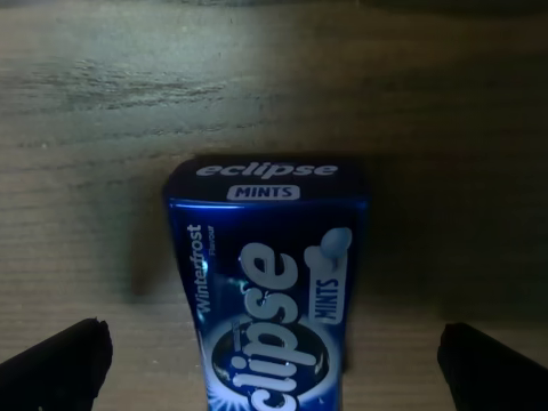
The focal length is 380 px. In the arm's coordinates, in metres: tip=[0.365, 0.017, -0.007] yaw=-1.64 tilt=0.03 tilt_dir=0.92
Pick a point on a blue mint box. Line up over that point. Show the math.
Blue mint box: pixel (270, 211)
Going straight down, the gripper lands at: (279, 323)
Gap right in the image ≈ -0.002 m
Gap up in the image ≈ 0.040 m
Image right, in the arm's axes = (cos(yaw), sin(yaw)) = (cos(-1.64), sin(-1.64)) = (-0.069, -0.998)
Image up, in the arm's axes = (-sin(yaw), cos(yaw)) = (0.998, -0.069)
Move = gap right × image right + gap up × image up = -0.002 × (-0.069, -0.998) + 0.040 × (0.998, -0.069) = (0.040, -0.001) m
New position = tip + move = (0.365, 0.017) + (0.040, -0.001) = (0.405, 0.016) m
Distance to move = √(0.040² + (-0.001)²) = 0.040 m
Lined up to begin with (within 0.02 m)? 0.040 ≥ 0.02, so no
